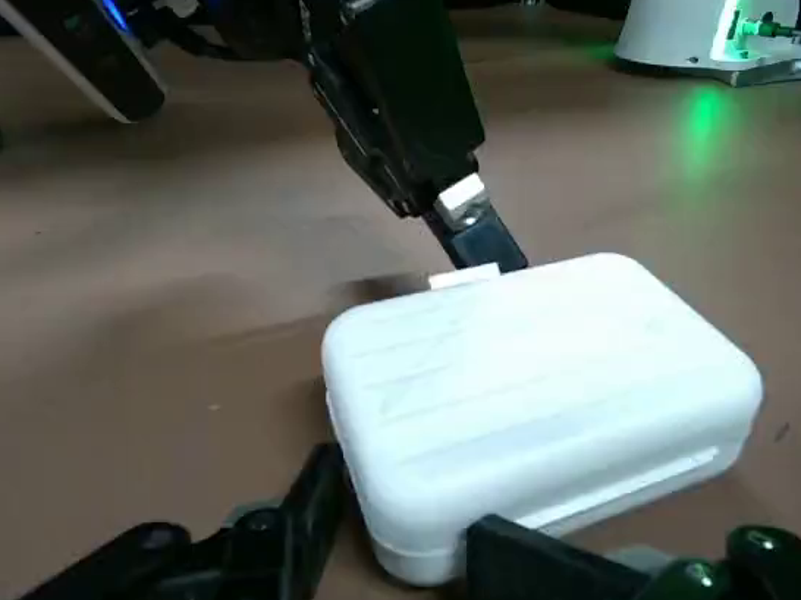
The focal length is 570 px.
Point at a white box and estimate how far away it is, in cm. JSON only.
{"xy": [552, 398], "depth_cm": 13.5}
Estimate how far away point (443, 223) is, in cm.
19.8
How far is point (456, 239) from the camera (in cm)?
19.8
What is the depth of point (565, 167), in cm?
38.0
